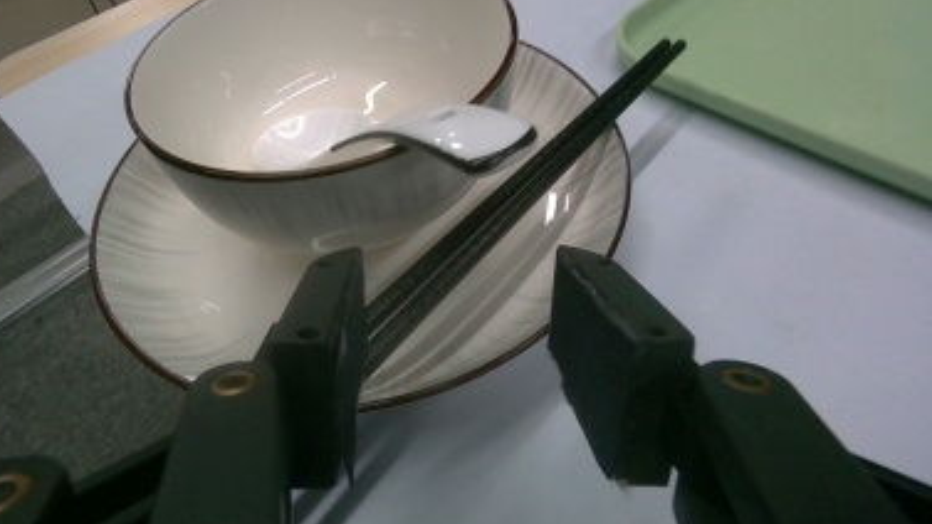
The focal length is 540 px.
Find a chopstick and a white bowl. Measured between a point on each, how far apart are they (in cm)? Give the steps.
Chopstick: at (401, 305), depth ≈ 14.1 cm
White bowl: at (330, 45), depth ≈ 20.2 cm
Offset across the image ≈ 9.6 cm
Depth offset = 20.2 − 14.1 = 6.1 cm
Distance = √(offset across the image² + depth offset²) = √(9.6² + 6.1²) = 11.4 cm
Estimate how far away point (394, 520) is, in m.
0.145
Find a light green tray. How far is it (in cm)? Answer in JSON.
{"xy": [807, 30], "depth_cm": 25.0}
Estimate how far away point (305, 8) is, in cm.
19.7
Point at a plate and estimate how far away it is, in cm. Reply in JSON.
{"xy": [194, 287], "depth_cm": 18.8}
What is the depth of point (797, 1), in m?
0.265
